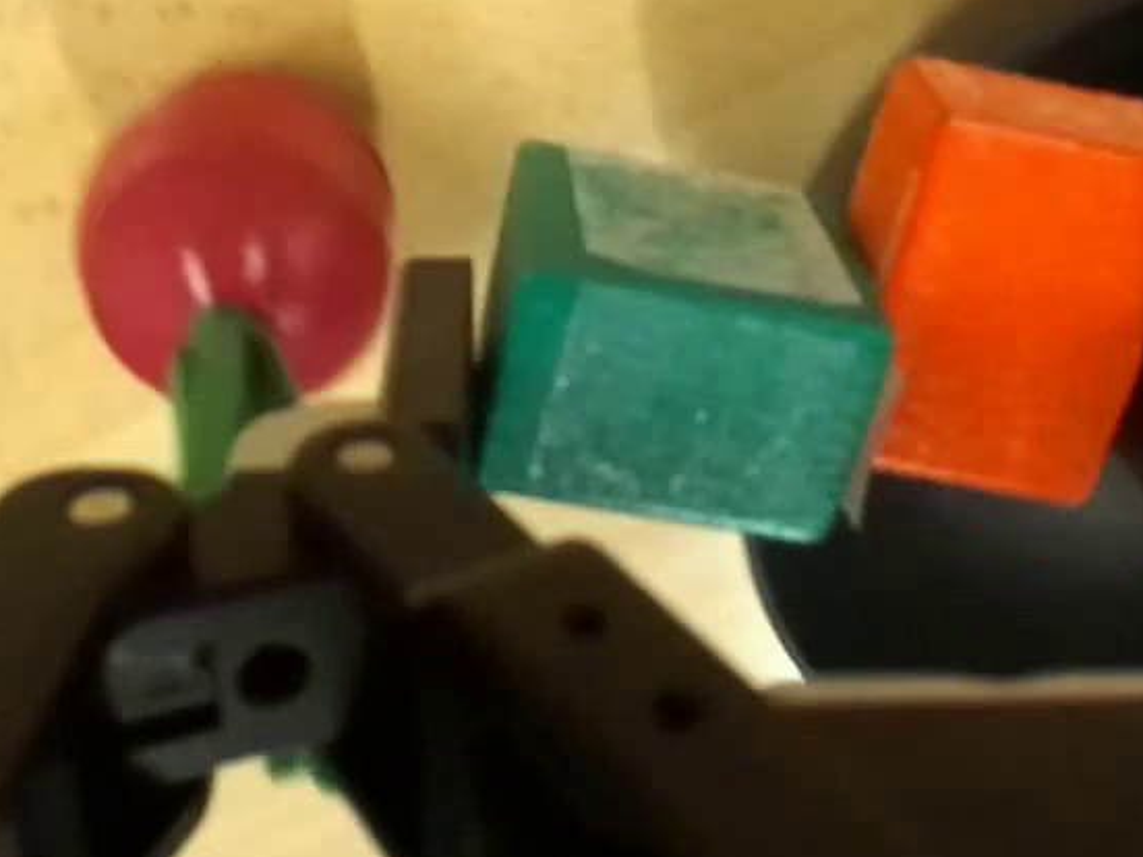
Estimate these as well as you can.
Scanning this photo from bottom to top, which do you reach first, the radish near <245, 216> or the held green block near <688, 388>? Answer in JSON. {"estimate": "the held green block"}
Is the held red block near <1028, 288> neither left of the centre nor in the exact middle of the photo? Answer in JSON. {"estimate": "yes"}
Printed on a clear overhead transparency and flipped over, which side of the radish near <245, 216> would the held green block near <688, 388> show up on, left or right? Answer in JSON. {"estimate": "left"}
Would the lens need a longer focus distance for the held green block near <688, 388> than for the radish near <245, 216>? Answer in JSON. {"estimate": "no"}
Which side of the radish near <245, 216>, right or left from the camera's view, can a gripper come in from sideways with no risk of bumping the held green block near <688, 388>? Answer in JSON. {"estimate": "left"}
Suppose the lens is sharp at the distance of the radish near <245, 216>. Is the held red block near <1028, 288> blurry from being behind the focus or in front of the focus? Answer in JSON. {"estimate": "in front of the focus"}
